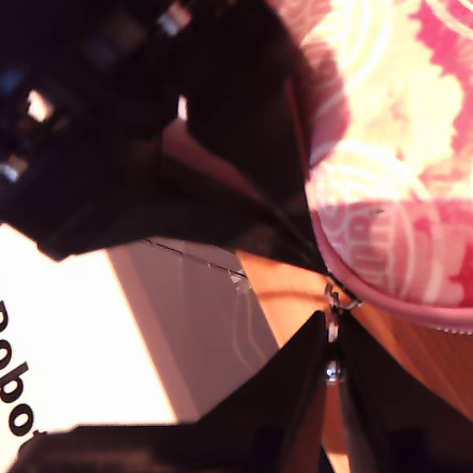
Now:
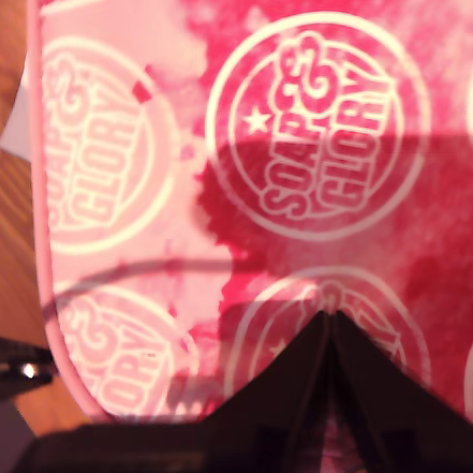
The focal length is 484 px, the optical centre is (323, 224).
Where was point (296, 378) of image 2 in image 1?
on the gripper
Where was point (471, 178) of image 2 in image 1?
out of view
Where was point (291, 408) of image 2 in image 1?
on the gripper
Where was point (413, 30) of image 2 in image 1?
out of view
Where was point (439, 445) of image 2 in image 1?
on the gripper
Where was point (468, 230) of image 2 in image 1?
out of view
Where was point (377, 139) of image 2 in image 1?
out of view
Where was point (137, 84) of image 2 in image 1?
out of view
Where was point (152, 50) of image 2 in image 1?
out of view
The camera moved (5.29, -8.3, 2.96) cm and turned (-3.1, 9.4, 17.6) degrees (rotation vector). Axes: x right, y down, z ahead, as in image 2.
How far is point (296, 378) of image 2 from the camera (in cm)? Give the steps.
Match in image 1: it moves with the camera, so can't triangulate
Depth by eye: about 9.3 cm
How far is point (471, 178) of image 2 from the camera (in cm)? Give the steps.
Match in image 1: out of view, so can't triangulate
Depth by eye: about 11.2 cm
